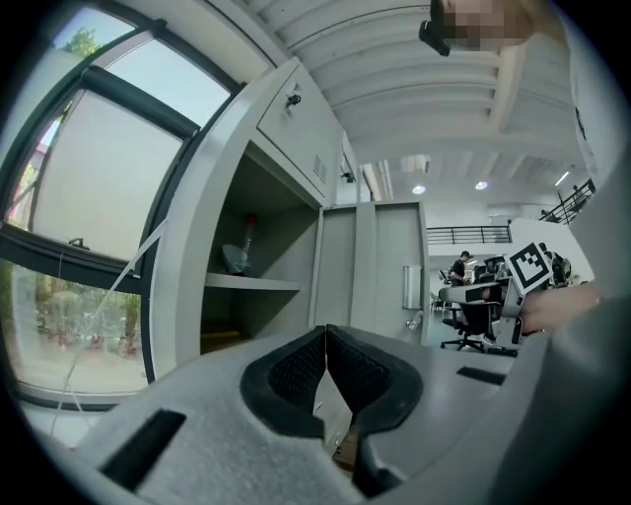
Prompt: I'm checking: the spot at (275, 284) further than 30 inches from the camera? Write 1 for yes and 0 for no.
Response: 0

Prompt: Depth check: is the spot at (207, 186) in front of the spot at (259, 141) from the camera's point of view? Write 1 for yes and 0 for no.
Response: 1

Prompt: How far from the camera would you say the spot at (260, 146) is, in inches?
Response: Approx. 8 inches

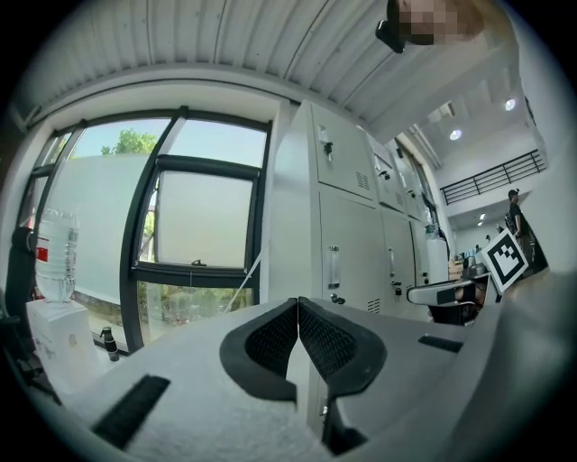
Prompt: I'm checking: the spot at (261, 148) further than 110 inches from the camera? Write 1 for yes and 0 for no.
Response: 0

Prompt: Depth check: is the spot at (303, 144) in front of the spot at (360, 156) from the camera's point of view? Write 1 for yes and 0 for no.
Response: 1

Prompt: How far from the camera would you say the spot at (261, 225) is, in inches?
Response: Approx. 37 inches

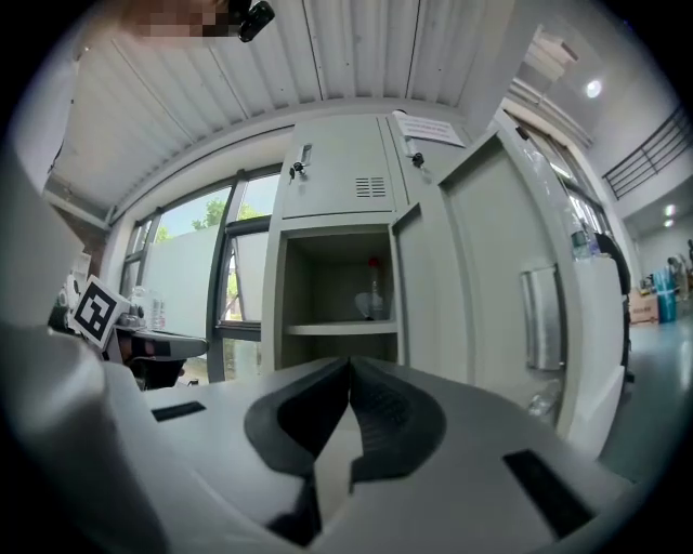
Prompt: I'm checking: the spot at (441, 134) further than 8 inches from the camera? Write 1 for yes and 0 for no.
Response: 1

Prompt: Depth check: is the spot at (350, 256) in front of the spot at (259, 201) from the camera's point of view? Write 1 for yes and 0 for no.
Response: 1

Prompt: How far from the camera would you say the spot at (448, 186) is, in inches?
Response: Approx. 7 inches

